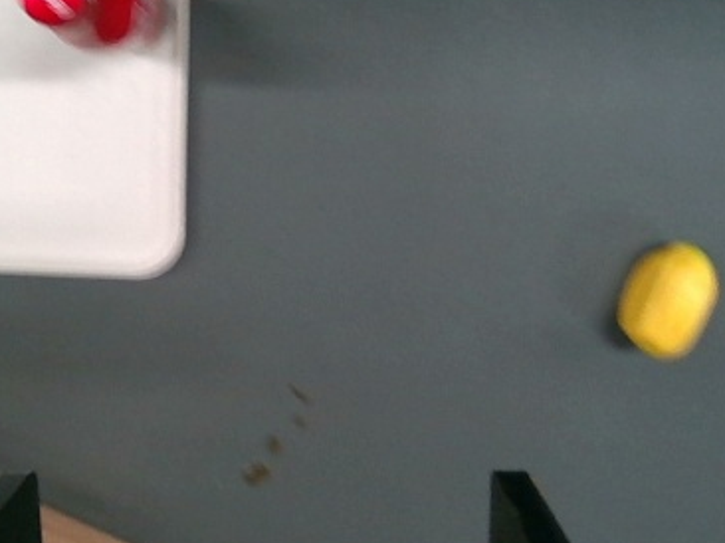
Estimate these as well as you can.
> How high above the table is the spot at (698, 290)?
about 41 millimetres
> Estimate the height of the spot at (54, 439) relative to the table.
about 0 millimetres
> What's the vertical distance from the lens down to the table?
about 532 millimetres
